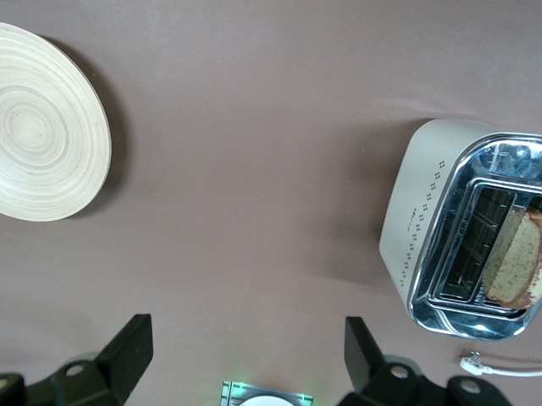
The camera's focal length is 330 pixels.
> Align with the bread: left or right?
Right
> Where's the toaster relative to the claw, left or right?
Right
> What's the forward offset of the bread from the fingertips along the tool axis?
168 mm
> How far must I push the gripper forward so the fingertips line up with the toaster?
174 mm
